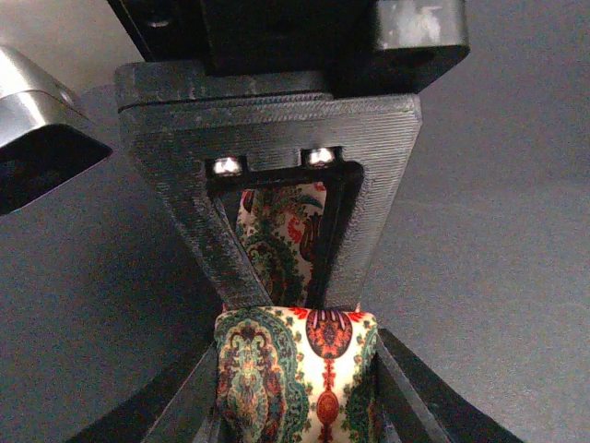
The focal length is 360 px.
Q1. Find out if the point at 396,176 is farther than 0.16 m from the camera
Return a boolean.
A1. false

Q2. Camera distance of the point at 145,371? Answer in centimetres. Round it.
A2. 11 cm

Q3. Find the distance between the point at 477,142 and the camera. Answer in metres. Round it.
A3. 0.18 m

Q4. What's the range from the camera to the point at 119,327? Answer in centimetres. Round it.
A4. 12 cm

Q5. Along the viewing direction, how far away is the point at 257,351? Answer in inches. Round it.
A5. 3 in

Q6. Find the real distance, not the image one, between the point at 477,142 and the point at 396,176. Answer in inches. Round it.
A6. 5 in

